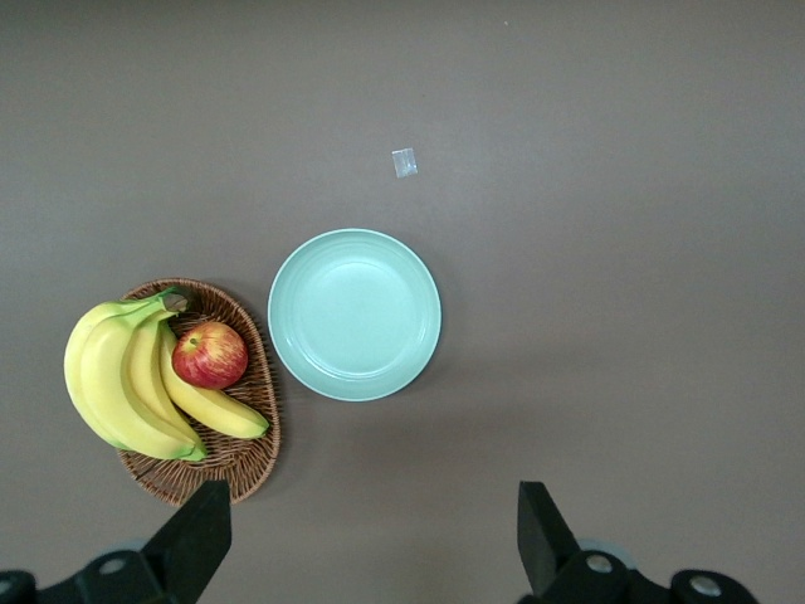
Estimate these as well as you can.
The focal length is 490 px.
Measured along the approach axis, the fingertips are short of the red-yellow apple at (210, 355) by 35.3 centimetres.
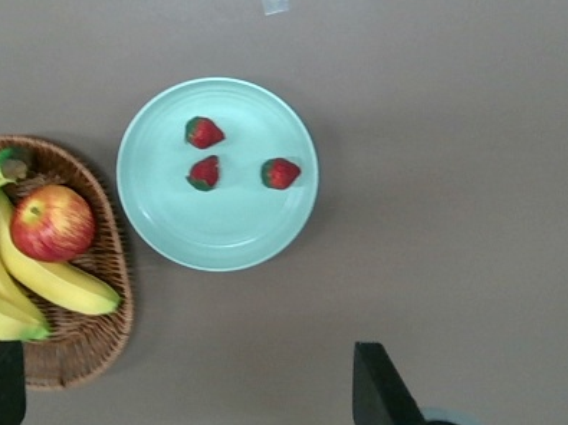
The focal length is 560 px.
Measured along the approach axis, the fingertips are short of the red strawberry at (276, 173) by 37.7 centimetres.
